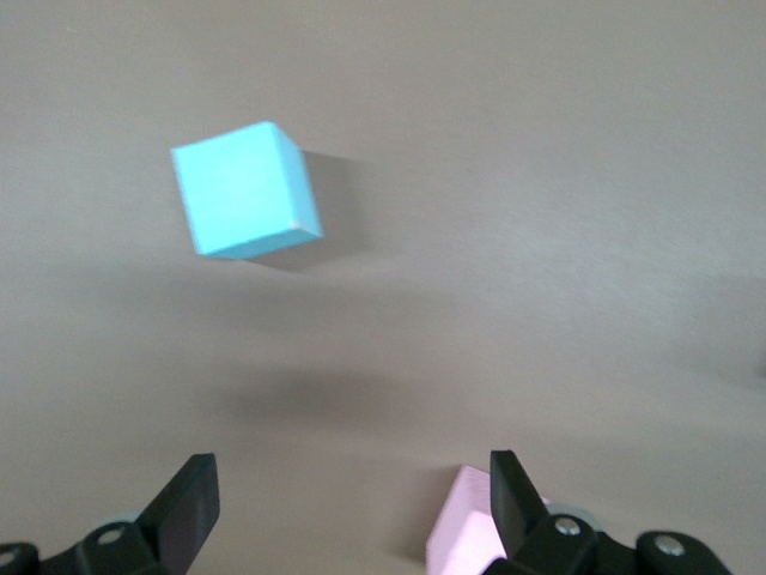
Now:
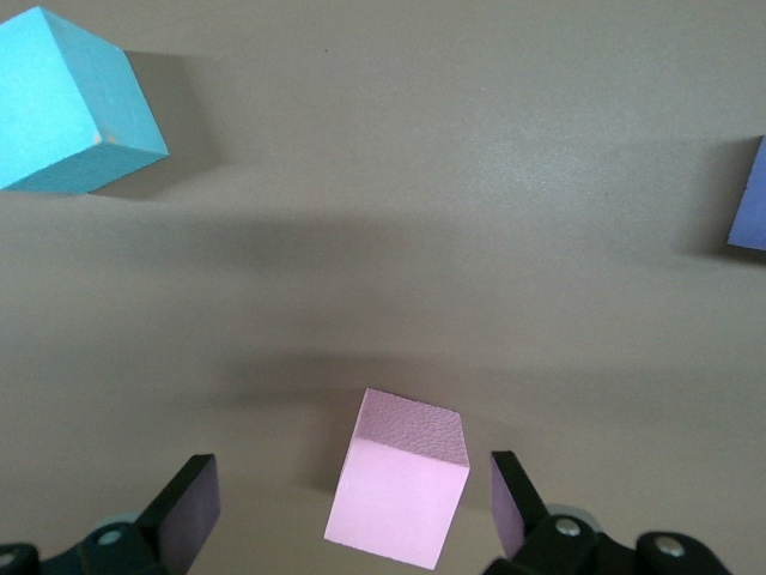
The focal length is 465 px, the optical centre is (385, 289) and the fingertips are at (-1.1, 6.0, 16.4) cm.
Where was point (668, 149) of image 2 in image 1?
[753, 285]
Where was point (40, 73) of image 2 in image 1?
[259, 169]
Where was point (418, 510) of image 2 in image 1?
out of view
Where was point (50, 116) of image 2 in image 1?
[259, 203]
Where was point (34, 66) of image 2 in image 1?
[256, 163]
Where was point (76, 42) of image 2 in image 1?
[285, 147]
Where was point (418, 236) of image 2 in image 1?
[528, 332]
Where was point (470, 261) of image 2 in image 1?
[571, 360]
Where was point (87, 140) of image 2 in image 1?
[283, 224]
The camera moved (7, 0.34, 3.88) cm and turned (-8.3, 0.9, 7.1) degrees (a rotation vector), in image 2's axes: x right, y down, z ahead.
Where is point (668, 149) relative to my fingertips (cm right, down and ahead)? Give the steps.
Same point in image 1: (753, 285)
Lens distortion: small
Corrected for the turn = (753, 285) rotated by (8.3, -0.9, -7.1) degrees = (741, 172)
Parallax in x = 741 - 668 = 73 px
Pixels from centre = 741 - 385 = 356 px
Depth = (focal length · move right - pixels from centre · move ahead) / parallax = (465 · 7 - 356 · 3.88) / 73 = (3255 - 1381.28) / 73 = 1873.72 / 73 = 25.7 cm
Right of the camera ≈ 15.8 cm
Down from the camera ≈ -7.9 cm
From the fingertips = (right, down, depth) - fingertips = (15.8, -7.9, 25.7) - (-1.1, 6.0, 16.4) = (16.9, -13.9, 9.3) cm
Would the fingertips close on that exact spot? no
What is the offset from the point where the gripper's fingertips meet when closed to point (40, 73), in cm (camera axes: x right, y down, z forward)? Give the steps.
Same point in image 1: (259, 169)
Lens distortion: small
Corrected for the turn = (259, 169) rotated by (8.3, -0.9, -7.1) degrees = (226, 111)
Parallax in x = 226 - 40 = 186 px
Pixels from centre = 226 - 385 = -159 px
Depth = (focal length · move right - pixels from centre · move ahead) / parallax = (465 · 7 - (-159) · 3.88) / 186 = (3255 - (-616.92)) / 186 = 3871.92 / 186 = 20.8 cm
Right of the camera ≈ -15.6 cm
Down from the camera ≈ -9.8 cm
From the fingertips = (right, down, depth) - fingertips = (-15.6, -9.8, 20.8) - (-1.1, 6.0, 16.4) = (-14.5, -15.8, 4.4) cm
Would the fingertips close on that exact spot? no
